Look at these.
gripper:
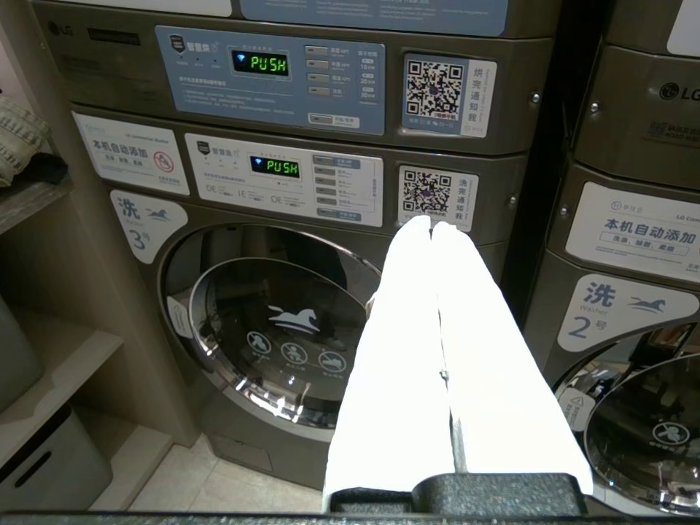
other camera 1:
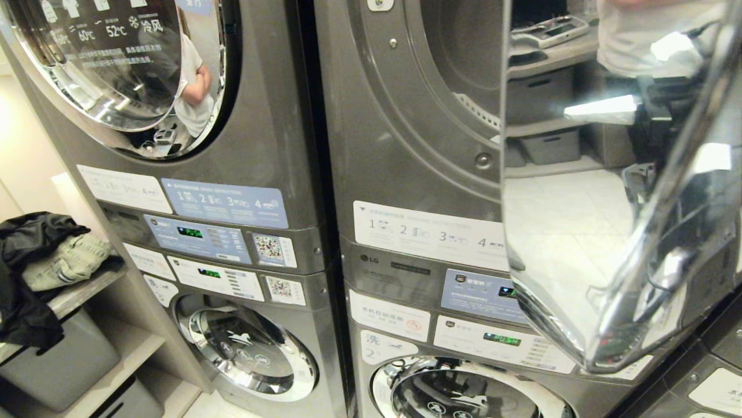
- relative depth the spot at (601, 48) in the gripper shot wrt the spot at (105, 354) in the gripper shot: -62.9 cm.
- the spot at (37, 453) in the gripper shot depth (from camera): 105.2 cm.
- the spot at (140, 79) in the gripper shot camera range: 63.4 cm.
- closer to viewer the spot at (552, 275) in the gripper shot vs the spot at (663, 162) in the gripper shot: The spot at (663, 162) in the gripper shot.
